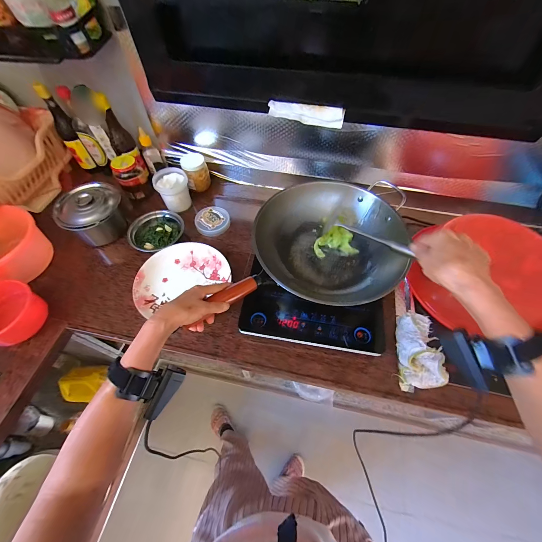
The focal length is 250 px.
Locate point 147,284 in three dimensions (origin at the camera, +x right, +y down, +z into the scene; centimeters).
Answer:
(-31.1, 3.3, 63.1)

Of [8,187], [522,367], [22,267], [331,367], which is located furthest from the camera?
[8,187]

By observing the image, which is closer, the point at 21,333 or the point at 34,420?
the point at 21,333

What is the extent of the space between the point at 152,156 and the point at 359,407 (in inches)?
52.70

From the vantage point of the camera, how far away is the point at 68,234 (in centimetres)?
72.1

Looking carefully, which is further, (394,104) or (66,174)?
(66,174)

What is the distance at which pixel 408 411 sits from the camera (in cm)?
113.4

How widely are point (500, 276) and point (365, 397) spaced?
2.803 ft

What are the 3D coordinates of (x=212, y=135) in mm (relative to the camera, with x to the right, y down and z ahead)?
(-189, -441, 813)

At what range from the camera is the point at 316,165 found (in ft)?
3.346

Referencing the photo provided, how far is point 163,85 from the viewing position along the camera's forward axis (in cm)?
63.2

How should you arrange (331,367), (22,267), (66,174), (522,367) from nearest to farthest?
(522,367) → (331,367) → (22,267) → (66,174)

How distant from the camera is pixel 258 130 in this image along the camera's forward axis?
95.2 cm

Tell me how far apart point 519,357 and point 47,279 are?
947mm

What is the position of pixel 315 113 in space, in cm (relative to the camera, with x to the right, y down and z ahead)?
(10.3, -36.2, 57.4)

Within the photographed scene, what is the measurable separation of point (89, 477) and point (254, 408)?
4.688ft

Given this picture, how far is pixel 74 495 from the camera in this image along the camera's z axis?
10.14 inches

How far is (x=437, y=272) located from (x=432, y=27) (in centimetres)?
69.0

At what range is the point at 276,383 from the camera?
4.015ft

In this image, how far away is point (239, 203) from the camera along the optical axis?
2.696ft

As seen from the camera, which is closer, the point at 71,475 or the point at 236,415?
the point at 71,475

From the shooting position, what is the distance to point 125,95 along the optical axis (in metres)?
0.721

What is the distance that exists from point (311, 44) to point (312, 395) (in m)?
1.249
